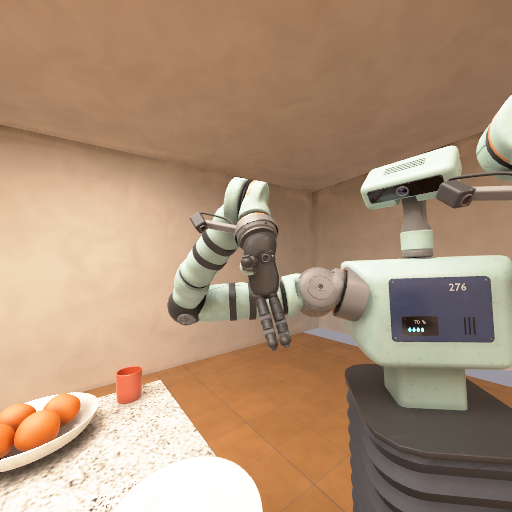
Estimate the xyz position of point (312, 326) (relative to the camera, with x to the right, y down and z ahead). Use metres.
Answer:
(1.197, 1.494, 5.111)

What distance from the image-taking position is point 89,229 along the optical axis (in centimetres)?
293.5

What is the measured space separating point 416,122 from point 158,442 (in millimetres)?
3658

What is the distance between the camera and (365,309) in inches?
20.67

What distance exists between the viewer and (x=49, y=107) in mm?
2308

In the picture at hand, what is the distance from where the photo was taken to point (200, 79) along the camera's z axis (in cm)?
204.1

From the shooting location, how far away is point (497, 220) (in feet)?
9.73

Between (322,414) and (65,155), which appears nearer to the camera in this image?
(322,414)

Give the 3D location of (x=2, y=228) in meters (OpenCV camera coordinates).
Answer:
(-2.627, -0.285, 2.500)

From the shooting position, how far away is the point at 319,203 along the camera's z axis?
5.19m

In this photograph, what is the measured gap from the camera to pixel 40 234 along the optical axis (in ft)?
8.76

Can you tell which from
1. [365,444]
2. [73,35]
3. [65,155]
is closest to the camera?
[365,444]

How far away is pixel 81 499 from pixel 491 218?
4251mm

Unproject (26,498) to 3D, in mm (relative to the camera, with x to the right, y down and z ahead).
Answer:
(-442, 467, 464)

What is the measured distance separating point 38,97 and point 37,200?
1060mm

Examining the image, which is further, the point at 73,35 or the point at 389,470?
the point at 73,35

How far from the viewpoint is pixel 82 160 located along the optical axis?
2.94 meters

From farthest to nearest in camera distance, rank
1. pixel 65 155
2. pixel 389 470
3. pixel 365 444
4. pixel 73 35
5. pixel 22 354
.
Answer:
pixel 65 155 > pixel 22 354 > pixel 73 35 > pixel 365 444 > pixel 389 470

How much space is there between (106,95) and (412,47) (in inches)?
100.78

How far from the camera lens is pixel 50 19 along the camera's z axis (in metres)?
1.51

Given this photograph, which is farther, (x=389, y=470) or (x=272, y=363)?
(x=272, y=363)

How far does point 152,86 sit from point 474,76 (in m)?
2.83

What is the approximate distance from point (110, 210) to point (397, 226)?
4233mm
